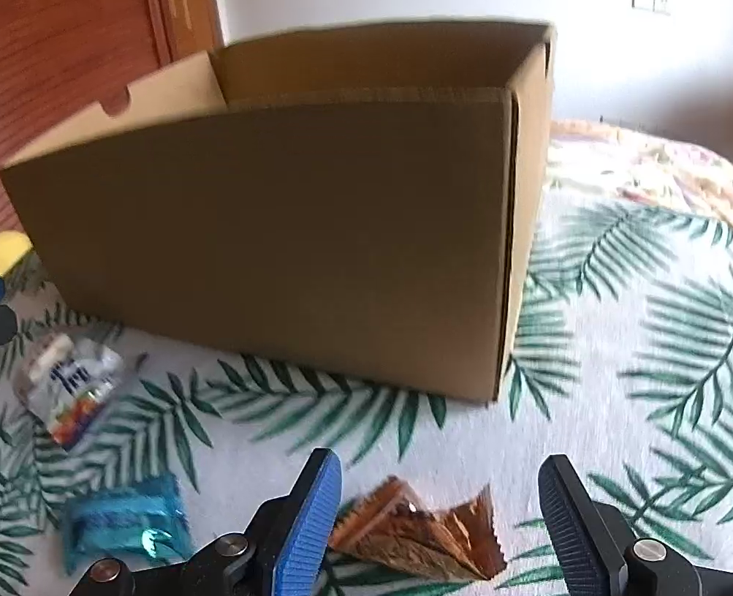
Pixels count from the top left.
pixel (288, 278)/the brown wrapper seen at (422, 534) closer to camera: The brown wrapper seen at (422, 534)
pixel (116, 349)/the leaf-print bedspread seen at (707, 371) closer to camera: The leaf-print bedspread seen at (707, 371)
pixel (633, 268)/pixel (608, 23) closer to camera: Pixel (633, 268)
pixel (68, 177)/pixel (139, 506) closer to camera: Pixel (139, 506)
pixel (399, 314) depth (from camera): 154 millimeters
